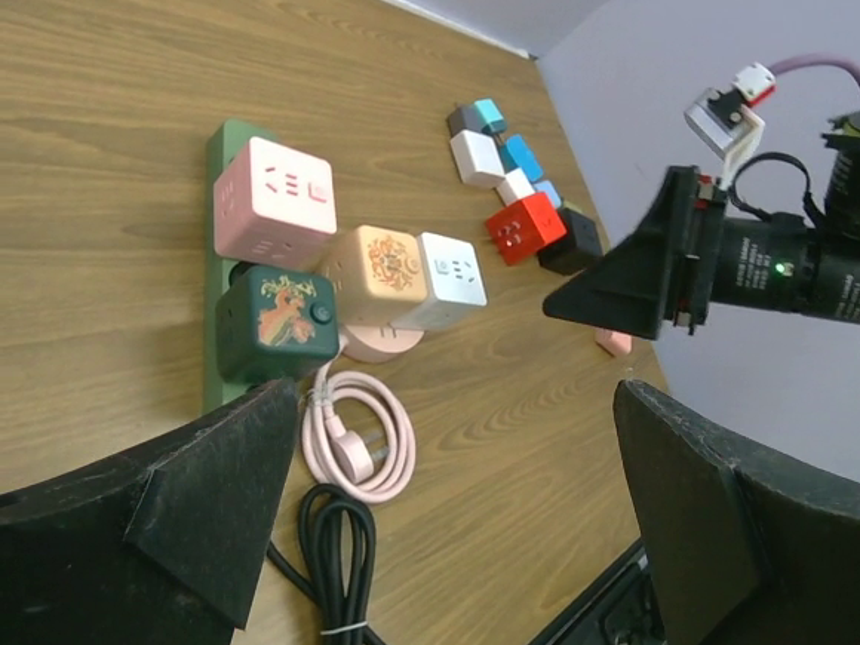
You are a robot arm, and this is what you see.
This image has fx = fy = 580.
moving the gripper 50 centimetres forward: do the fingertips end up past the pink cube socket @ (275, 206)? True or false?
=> True.
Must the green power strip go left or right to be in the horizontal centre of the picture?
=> Right.
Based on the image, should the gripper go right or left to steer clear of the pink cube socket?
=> Right.
